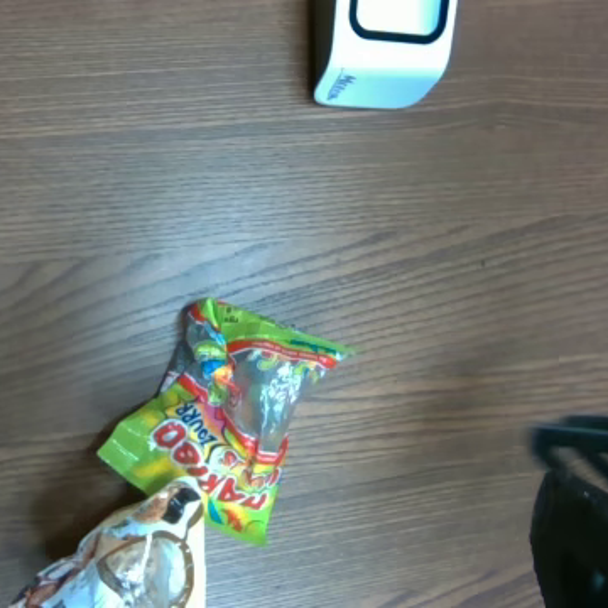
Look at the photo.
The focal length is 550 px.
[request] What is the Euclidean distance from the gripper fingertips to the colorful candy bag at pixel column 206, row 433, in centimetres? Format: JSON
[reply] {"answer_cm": 27.8}
